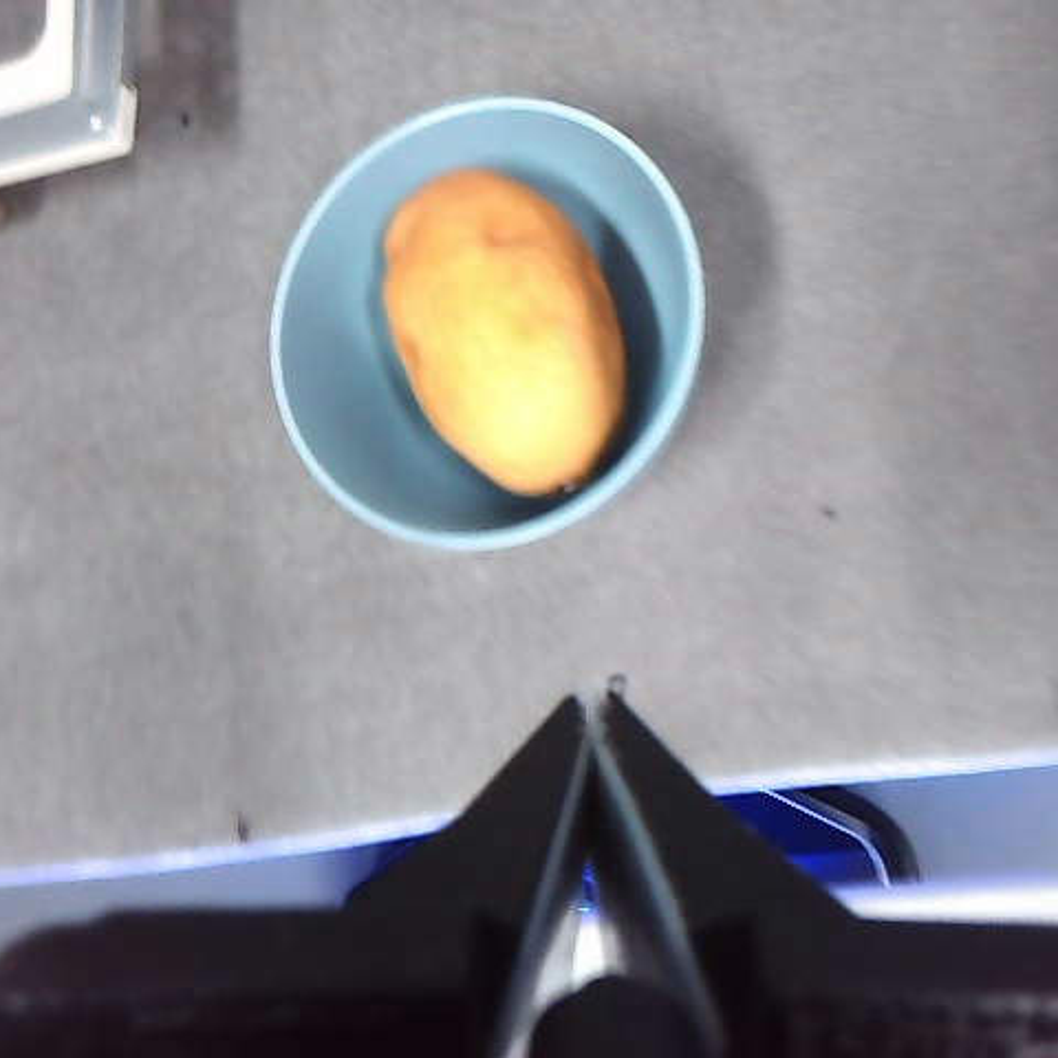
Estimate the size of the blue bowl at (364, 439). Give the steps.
Actual size ≈ 12.1 cm
Opposite edges: (487, 100), (487, 547)
Size in the image = 547 − 100 = 447 px
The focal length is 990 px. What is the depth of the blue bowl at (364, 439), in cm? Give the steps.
Distance = focal length × actual size / size in the image = 990 × 12.1 / 447 = 26.8 cm
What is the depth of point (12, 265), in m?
0.377
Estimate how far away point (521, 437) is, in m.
0.254
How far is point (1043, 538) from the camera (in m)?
0.271
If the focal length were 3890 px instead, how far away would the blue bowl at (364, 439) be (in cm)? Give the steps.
Distance = focal length × actual size / size in the image = 3890 × 12.1 / 447 = 105.3 cm
